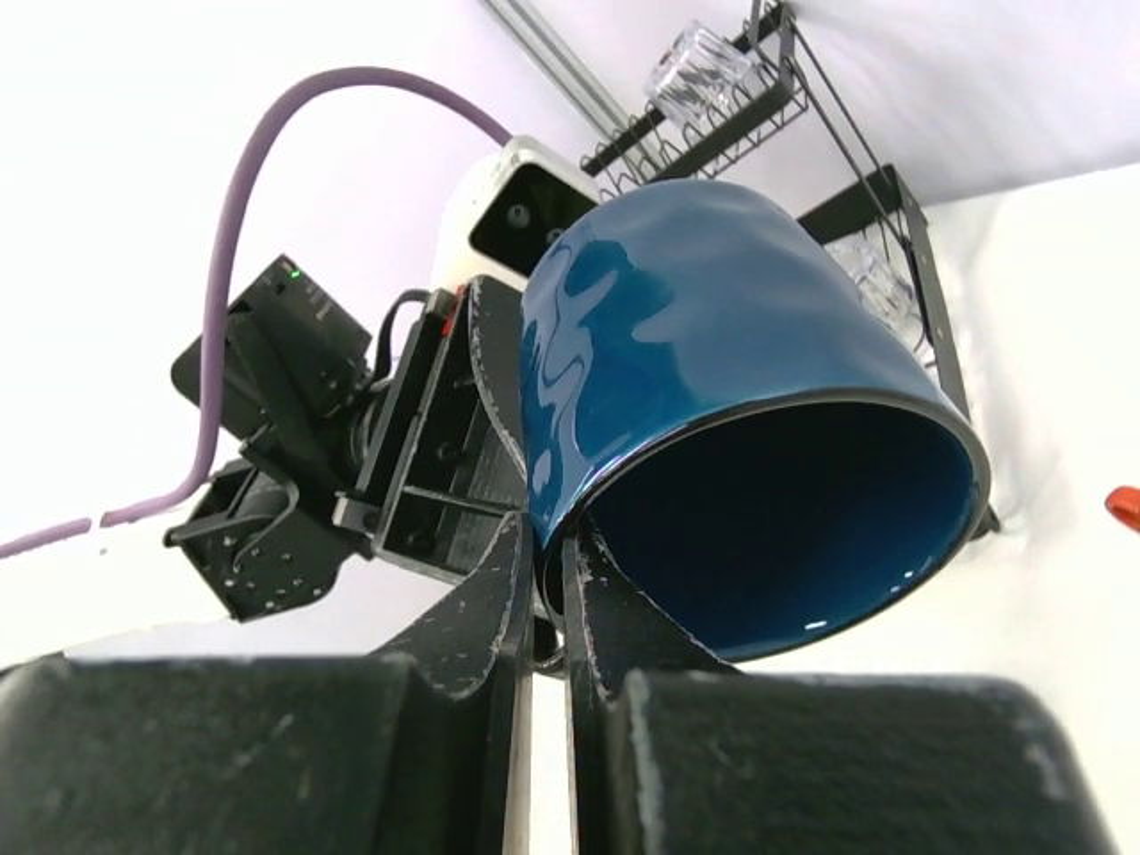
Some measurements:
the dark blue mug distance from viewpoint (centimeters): 17.6
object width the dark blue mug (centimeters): 7.3
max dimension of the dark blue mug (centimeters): 10.8
